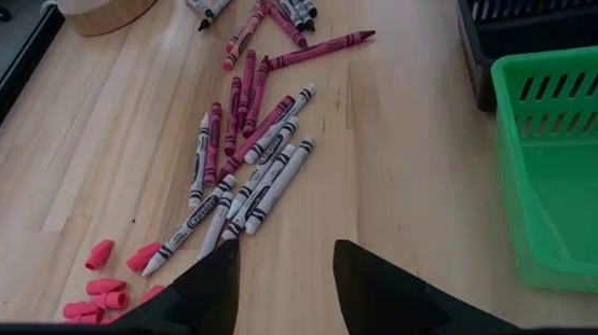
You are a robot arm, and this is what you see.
1. Scanning the photo from top to bottom, do you reach the white crayon at pixel column 259, row 213 before the pinkish crayon at pixel column 338, row 43?
A) yes
B) no
B
2. With y pointing up, when moving the mouse from the pinkish crayon at pixel column 338, row 43 to the white crayon at pixel column 259, row 213, is the vertical offset positive or negative?
A) positive
B) negative
B
